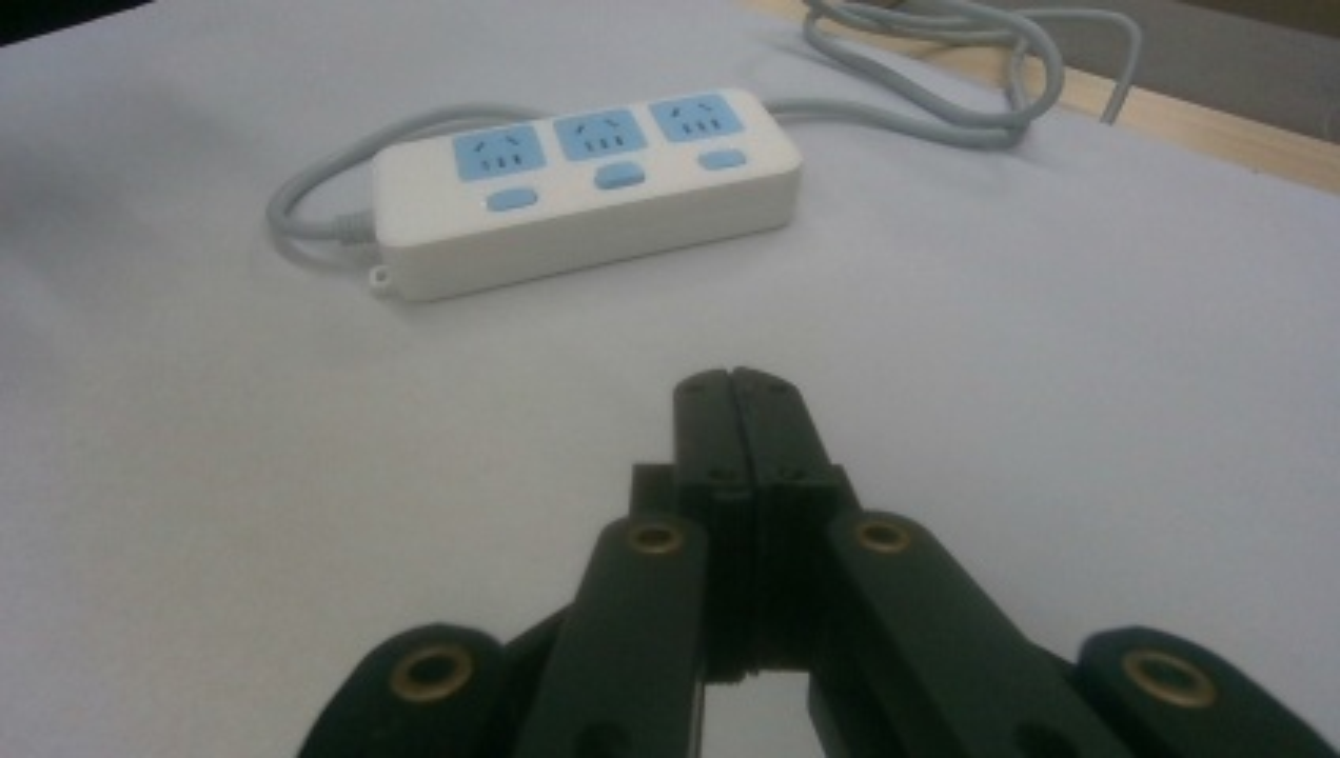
What's the overall length of the power strip?
(1) 26.4 cm
(2) 16.3 cm
(3) 10.1 cm
(4) 42.9 cm
Answer:
2
